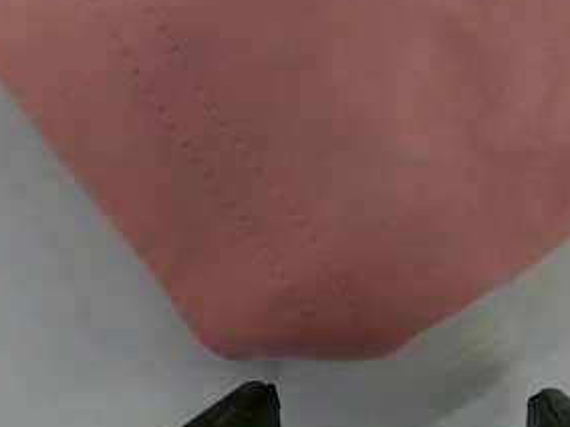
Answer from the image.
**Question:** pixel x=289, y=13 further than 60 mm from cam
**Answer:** Yes

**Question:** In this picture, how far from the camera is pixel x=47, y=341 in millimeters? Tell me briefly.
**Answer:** Maybe 152 mm.

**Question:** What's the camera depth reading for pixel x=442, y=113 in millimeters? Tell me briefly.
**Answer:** Close to 123 mm.

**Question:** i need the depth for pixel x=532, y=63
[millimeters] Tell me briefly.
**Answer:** 118 mm from the camera.

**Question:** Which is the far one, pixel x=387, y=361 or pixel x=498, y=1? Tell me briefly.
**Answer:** The farther one is pixel x=387, y=361.

